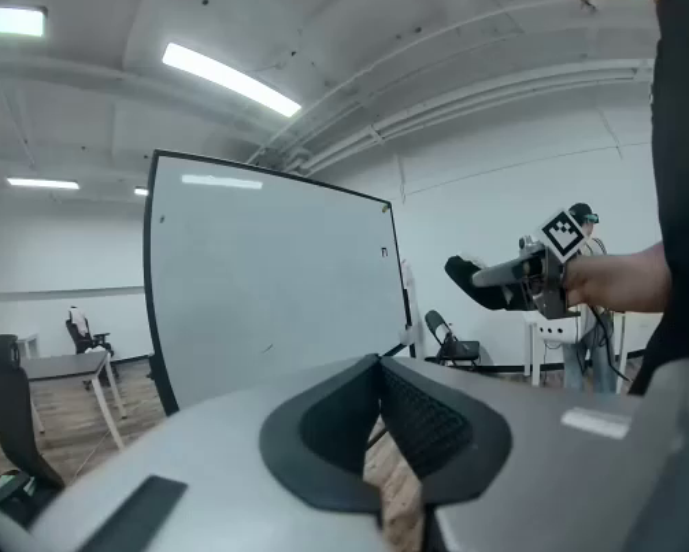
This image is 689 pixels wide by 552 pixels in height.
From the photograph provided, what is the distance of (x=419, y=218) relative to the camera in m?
2.30

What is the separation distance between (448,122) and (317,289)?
259.4 centimetres

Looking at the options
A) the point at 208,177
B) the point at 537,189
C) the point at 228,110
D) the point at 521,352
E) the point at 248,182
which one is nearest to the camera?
the point at 208,177

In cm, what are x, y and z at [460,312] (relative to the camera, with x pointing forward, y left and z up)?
(201.9, -124.1, -42.4)

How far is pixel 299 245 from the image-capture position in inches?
32.32

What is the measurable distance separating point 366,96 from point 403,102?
485 millimetres

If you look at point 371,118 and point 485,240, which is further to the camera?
point 371,118

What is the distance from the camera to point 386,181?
8.463ft

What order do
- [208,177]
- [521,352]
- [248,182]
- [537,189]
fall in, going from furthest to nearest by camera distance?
1. [521,352]
2. [537,189]
3. [248,182]
4. [208,177]

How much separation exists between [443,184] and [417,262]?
98.2 cm

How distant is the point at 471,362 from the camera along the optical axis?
6.302 feet

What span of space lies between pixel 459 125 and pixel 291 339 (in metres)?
2.77

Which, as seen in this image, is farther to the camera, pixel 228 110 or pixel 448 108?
pixel 228 110

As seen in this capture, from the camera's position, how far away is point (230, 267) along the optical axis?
641mm

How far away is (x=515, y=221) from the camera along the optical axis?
5.220ft

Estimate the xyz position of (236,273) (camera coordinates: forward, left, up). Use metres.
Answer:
(0.651, 0.354, 0.004)

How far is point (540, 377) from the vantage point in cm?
139.0

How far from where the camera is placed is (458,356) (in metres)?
1.70

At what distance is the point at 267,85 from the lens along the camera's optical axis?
1.33 meters

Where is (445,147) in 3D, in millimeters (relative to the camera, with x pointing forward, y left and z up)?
(2006, -1191, 1538)

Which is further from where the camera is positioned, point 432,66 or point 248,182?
point 432,66

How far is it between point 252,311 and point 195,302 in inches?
7.22

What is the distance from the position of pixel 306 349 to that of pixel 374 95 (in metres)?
2.80
